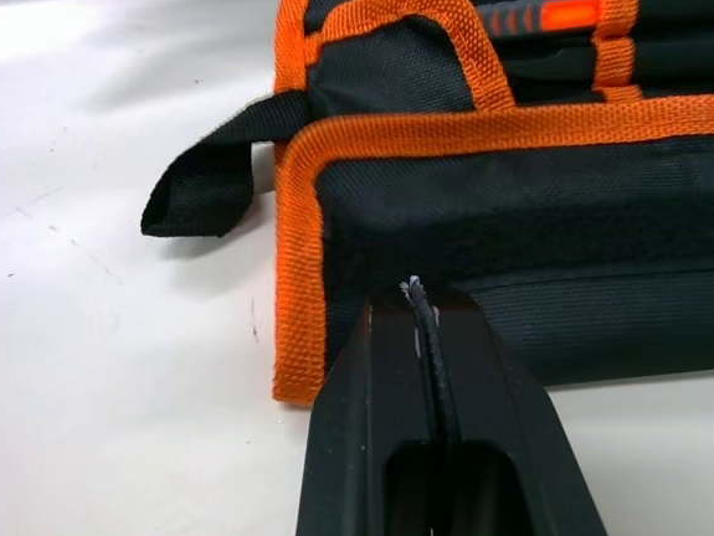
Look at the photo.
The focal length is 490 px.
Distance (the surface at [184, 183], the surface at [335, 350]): 2.2 inches
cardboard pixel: can't see any cardboard
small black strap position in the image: [210, 185]
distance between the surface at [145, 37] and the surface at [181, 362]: 5.3 inches
